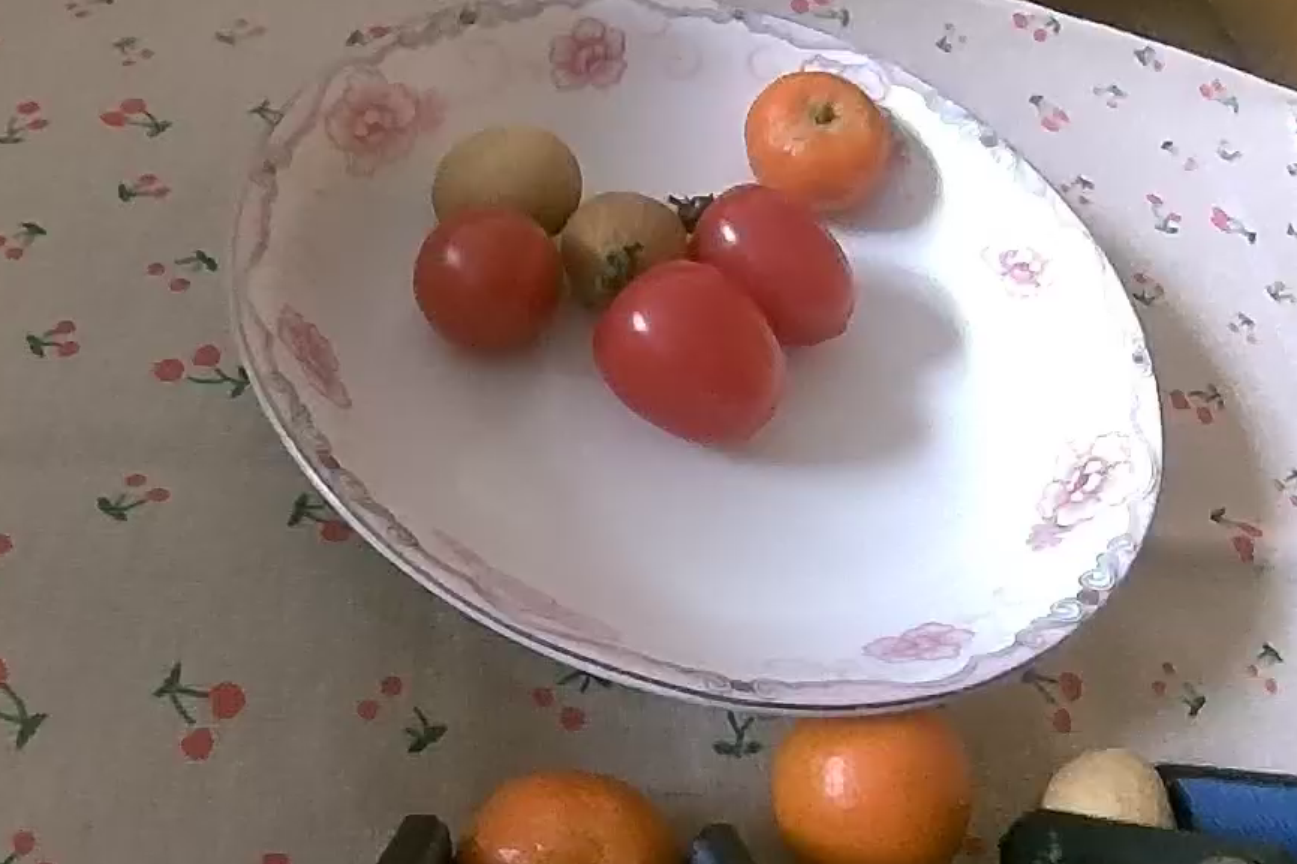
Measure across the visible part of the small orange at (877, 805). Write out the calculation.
Real size ≈ 3.1 cm
Opposite edges: (774, 813), (970, 799)
Apparent size = √((970 - 774)² + (813 - 799)²) = 196 px
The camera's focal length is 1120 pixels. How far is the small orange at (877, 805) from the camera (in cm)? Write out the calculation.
Depth = focal length × real size / apparent size = 1120 × 3.1 / 196 = 17.7 cm
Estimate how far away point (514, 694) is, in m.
0.19
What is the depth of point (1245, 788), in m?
0.17
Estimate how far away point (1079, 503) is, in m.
0.20
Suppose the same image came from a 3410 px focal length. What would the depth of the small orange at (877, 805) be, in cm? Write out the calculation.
Depth = focal length × real size / apparent size = 3410 × 3.1 / 196 = 53.9 cm
